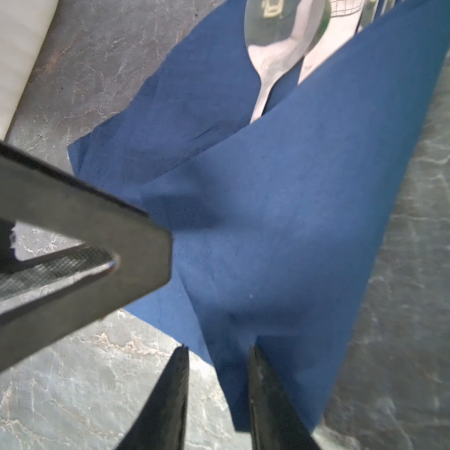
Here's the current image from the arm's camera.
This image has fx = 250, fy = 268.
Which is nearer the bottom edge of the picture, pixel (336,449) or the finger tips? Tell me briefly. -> Pixel (336,449) is nearer the bottom of the picture than the finger tips.
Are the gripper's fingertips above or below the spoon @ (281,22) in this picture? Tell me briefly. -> The gripper's fingertips appear below the spoon @ (281,22) in the picture.
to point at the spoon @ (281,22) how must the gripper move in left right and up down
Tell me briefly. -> It needs 30 mm to the right and 108 mm up.
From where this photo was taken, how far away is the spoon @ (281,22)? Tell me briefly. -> 109 mm.
